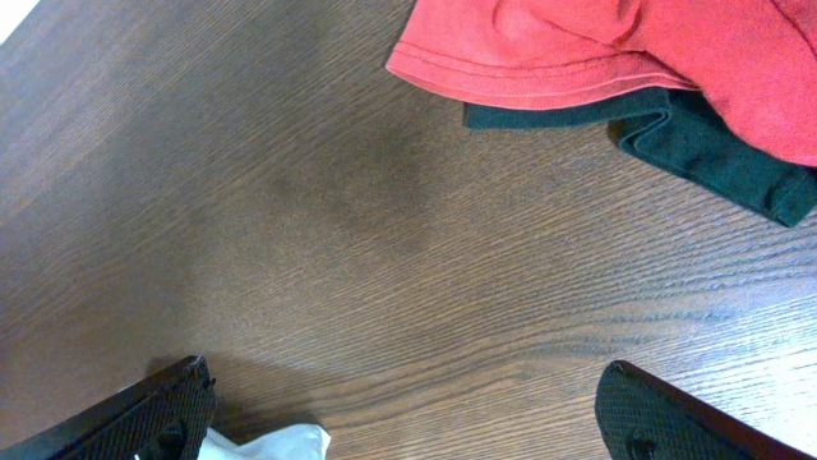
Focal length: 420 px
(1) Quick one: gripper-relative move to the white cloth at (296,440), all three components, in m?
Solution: left: 0.074 m; down: 0.174 m; forward: 0.121 m
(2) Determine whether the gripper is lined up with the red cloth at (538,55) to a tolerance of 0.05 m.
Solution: no
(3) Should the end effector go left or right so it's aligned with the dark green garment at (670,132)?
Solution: right
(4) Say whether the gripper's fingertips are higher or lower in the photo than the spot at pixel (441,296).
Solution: lower
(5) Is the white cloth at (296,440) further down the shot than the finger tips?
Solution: yes
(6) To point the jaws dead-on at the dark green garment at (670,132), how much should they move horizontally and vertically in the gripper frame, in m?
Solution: right: 0.121 m; up: 0.033 m
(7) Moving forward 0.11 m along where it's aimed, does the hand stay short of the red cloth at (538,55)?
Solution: yes
